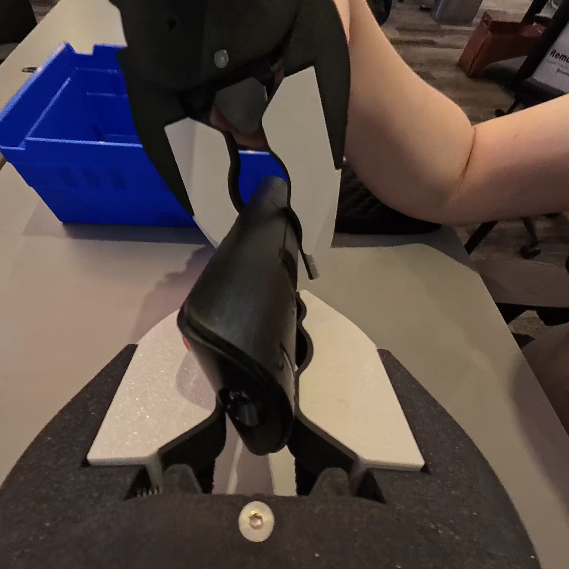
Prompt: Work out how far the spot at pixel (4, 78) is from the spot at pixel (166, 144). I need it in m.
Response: Somewhere around 0.627 m.

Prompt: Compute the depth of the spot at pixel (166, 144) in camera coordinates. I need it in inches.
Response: I'd say 5.6 in.

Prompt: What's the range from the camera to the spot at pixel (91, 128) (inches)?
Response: About 16.0 in.

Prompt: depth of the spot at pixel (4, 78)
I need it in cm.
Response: Depth: 50.6 cm.

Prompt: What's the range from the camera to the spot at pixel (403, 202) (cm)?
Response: 34.7 cm.

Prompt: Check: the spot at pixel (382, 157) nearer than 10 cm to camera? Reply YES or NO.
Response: NO

